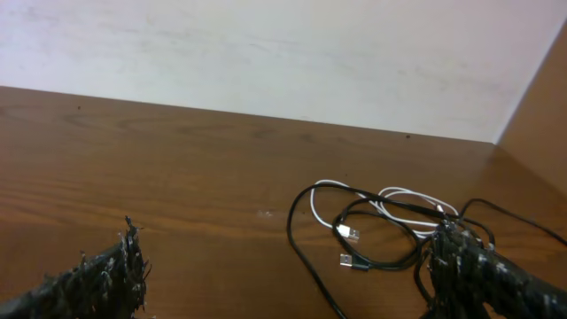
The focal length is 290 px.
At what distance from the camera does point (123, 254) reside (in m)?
0.085

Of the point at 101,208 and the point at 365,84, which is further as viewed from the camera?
the point at 365,84

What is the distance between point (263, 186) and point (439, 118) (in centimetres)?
47.0

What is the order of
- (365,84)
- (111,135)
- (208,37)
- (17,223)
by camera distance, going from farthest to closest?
(365,84)
(208,37)
(111,135)
(17,223)

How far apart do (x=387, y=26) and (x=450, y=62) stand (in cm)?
15.9

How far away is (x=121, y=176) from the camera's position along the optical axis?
1.255 feet

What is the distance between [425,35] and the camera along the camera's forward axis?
1.815 ft

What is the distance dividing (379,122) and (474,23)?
9.96 inches

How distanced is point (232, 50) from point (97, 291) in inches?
21.09

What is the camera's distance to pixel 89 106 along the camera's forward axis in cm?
55.2

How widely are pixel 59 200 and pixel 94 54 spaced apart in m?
0.338

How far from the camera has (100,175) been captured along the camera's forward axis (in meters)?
0.379

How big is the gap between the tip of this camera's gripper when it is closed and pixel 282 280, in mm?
202

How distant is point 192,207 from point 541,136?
0.687m

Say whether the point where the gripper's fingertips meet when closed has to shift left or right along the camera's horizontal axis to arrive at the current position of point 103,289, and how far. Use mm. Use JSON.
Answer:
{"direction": "left", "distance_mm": 47}

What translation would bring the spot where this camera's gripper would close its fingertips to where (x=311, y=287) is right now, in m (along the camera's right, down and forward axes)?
(0.030, 0.089, 0.181)

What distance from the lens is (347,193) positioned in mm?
416

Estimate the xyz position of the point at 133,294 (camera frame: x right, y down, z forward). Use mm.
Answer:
(-46, 43, 89)

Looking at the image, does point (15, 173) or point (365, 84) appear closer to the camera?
point (15, 173)

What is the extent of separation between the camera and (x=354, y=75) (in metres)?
0.586

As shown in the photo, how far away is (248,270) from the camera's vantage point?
0.283m

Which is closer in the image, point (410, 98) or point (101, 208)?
point (101, 208)

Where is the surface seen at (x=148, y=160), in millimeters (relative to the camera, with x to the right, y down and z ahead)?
(-195, 4, 423)

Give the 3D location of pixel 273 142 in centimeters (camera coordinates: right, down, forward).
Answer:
(-1.4, -2.9, 52.4)

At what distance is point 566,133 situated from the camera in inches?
21.13

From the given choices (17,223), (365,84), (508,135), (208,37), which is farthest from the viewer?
(508,135)

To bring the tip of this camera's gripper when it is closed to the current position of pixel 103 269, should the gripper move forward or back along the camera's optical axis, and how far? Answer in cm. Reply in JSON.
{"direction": "back", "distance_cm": 1.8}
